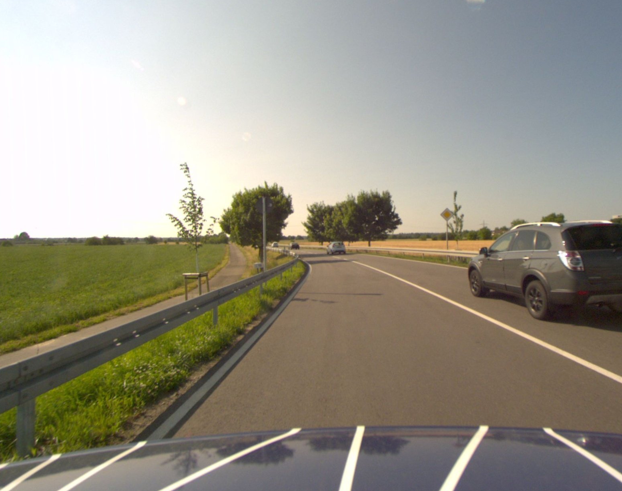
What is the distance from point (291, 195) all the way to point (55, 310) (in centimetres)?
3087

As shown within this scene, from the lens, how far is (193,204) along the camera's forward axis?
12.6 metres

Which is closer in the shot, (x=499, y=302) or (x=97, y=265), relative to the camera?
(x=499, y=302)

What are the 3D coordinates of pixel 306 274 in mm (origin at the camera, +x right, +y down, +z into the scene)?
(-75, 1519, 19780)

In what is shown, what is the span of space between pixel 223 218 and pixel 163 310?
1065 inches

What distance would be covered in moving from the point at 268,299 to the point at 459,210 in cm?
1811

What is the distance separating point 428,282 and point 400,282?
3.48 feet

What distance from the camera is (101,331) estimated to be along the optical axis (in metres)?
16.3

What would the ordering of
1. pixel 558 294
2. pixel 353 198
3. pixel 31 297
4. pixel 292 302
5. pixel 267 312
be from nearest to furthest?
pixel 558 294, pixel 267 312, pixel 292 302, pixel 31 297, pixel 353 198

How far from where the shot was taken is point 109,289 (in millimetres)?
28260

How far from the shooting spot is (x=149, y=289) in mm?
25832

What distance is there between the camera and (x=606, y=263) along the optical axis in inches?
176

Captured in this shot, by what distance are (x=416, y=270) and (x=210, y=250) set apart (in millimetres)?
70458

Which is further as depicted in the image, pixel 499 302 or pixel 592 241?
pixel 499 302

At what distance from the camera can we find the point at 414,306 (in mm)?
8791

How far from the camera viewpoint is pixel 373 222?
4802 cm

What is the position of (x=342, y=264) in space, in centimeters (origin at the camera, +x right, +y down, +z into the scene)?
(227, 132, 2472)

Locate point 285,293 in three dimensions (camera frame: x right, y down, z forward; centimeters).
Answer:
(-72, 154, 1193)

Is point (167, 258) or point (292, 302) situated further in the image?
point (167, 258)

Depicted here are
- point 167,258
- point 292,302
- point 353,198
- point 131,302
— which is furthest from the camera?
point 167,258

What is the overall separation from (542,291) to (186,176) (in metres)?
10.8

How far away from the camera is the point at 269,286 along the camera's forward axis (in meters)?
13.0

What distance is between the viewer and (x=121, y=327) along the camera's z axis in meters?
16.8
